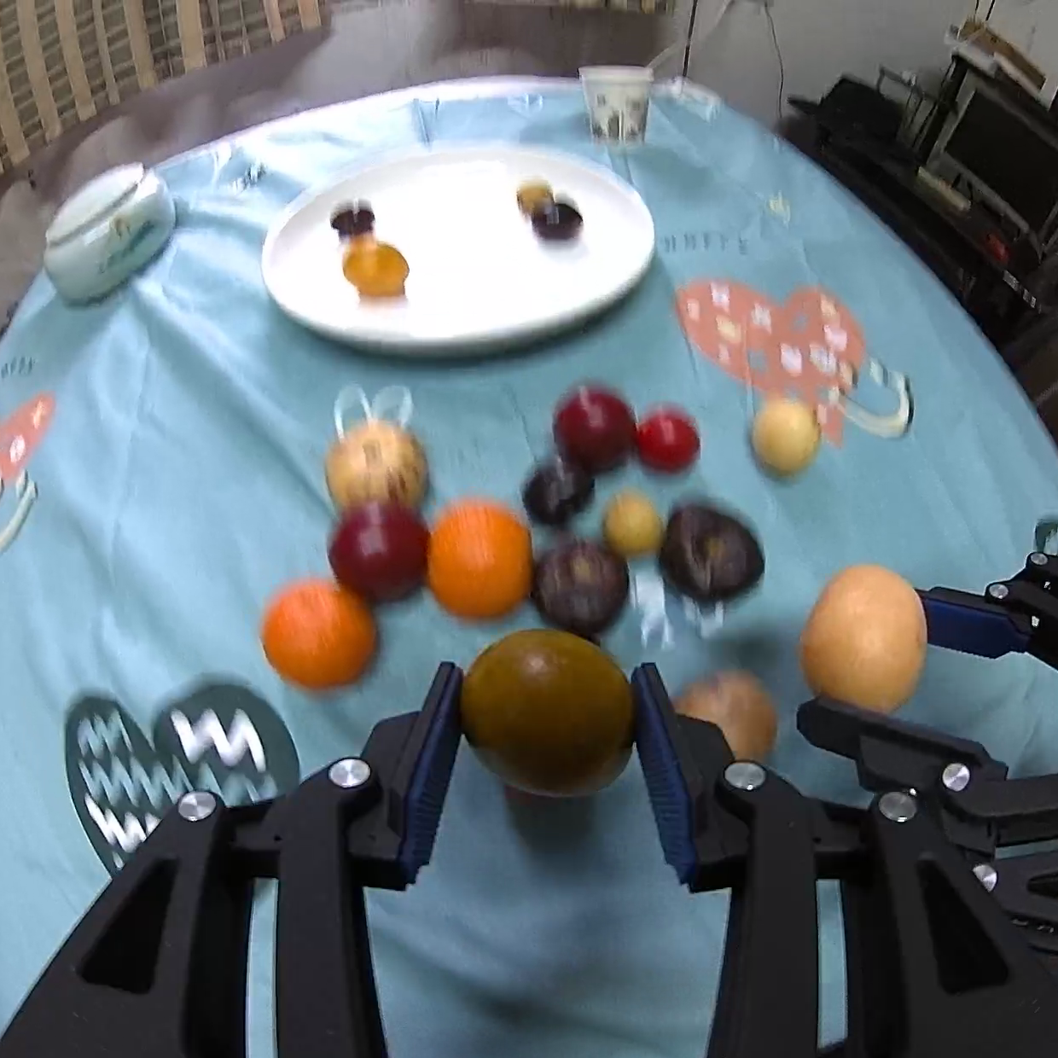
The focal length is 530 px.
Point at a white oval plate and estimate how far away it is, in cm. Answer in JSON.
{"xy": [485, 282], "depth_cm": 29.4}
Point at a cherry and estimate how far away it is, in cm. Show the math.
Position in the image: (665, 437)
Endpoints: (668, 406), (668, 472)
Apparent size = 472 - 406 = 66 px
Actual size ≈ 3.1 cm
Depth = focal length × actual size / apparent size = 530 × 3.1 / 66 = 24.9 cm
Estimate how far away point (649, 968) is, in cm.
15.0
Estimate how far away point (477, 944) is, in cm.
15.3
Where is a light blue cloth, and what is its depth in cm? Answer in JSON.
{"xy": [547, 964], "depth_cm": 15.0}
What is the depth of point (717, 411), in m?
0.267
